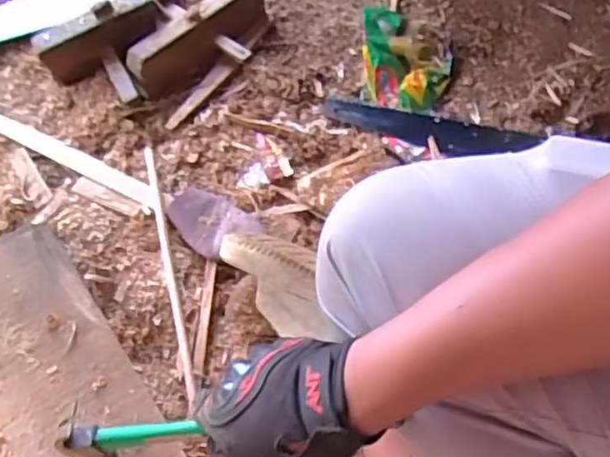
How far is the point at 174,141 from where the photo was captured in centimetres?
72.7

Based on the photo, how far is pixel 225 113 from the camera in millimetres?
740

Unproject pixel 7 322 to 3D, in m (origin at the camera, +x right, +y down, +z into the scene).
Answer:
(-0.280, 0.089, 0.588)

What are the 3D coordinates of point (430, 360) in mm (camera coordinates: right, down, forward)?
(71, 75, 363)

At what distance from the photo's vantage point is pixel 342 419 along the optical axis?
370 mm

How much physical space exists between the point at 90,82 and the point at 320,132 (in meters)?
0.287

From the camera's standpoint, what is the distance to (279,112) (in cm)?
75.0

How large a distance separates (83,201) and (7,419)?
0.241m

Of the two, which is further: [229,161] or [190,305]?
[229,161]

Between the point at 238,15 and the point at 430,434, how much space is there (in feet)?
1.799

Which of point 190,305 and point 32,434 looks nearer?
point 32,434

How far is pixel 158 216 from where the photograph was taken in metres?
0.684

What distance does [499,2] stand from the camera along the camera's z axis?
32.40 inches

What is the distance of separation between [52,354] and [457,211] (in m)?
0.386

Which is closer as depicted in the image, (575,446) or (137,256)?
(575,446)

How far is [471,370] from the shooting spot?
1.192ft

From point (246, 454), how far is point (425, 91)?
496mm

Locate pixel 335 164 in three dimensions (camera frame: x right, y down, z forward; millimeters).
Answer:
(34, -72, 717)

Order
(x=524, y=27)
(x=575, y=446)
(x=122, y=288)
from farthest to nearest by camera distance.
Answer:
(x=524, y=27) > (x=122, y=288) > (x=575, y=446)

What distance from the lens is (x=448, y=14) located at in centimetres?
81.4

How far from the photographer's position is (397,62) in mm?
766

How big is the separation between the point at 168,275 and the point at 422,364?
0.355 metres

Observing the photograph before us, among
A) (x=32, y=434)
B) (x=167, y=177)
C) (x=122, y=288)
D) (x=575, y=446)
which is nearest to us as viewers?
(x=575, y=446)
